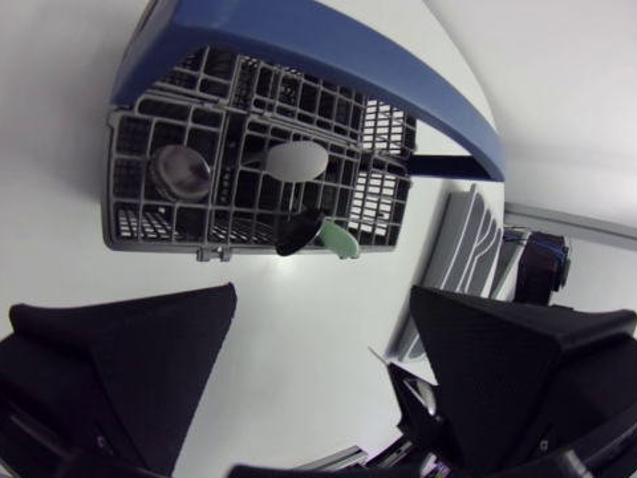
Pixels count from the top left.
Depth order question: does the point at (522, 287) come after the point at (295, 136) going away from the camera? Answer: yes
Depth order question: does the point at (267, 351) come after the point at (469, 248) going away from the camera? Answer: no
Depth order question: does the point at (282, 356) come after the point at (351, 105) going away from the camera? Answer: yes
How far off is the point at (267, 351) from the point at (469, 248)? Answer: 43.8 cm
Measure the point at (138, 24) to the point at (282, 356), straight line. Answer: 35.9 cm
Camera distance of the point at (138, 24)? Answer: 9.4 cm
